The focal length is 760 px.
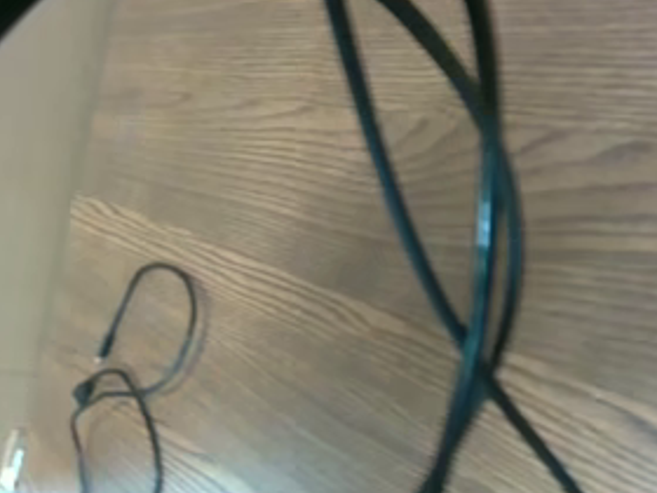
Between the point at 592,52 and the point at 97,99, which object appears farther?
the point at 97,99

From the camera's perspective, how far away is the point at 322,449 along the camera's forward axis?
19.76 inches

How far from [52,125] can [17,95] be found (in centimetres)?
5.0

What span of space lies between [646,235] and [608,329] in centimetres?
4.7

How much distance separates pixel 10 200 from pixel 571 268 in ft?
2.173

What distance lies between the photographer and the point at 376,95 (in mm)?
519

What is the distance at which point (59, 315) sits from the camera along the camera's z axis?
2.809ft

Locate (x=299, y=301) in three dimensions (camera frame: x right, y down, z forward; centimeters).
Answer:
(-2.1, 4.0, 54.5)

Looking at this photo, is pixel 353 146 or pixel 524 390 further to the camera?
pixel 353 146

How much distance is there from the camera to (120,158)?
0.794 m

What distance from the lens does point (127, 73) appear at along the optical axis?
81.3 centimetres

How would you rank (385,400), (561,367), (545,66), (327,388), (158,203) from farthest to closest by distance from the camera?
(158,203) → (327,388) → (385,400) → (545,66) → (561,367)

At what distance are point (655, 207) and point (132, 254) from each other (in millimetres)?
514

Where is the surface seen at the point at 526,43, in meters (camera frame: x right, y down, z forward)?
(0.109, -0.111, 0.436)

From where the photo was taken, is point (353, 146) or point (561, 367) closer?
point (561, 367)

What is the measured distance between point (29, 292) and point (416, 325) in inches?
22.66

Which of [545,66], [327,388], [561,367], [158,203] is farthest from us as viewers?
[158,203]

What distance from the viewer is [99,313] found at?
779 mm

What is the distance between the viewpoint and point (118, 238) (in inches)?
30.37

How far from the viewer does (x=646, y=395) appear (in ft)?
1.156

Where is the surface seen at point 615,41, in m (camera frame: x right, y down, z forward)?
(0.143, -0.102, 0.396)

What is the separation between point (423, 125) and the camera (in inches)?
19.03

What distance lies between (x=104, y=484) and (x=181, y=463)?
0.141m
